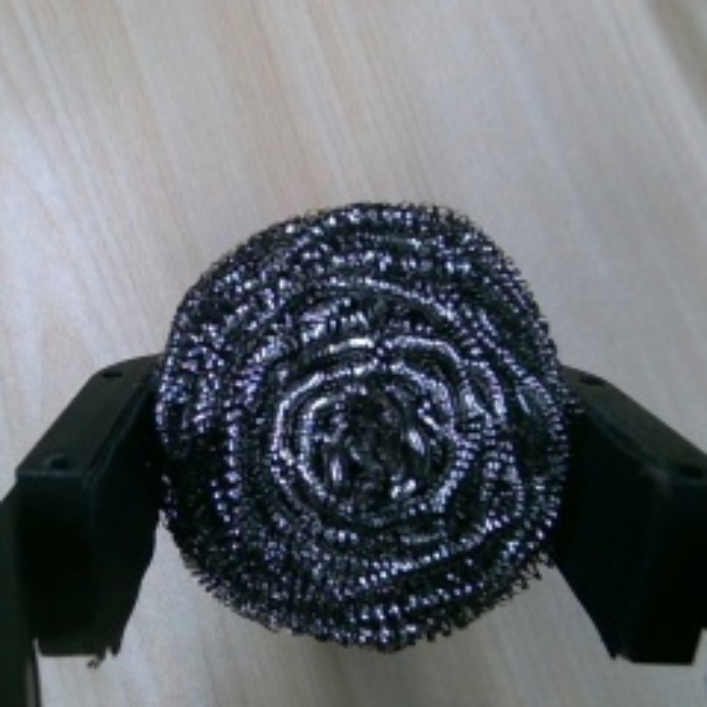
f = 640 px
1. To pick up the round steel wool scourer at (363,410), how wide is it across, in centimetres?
I'd say 4.6 centimetres.
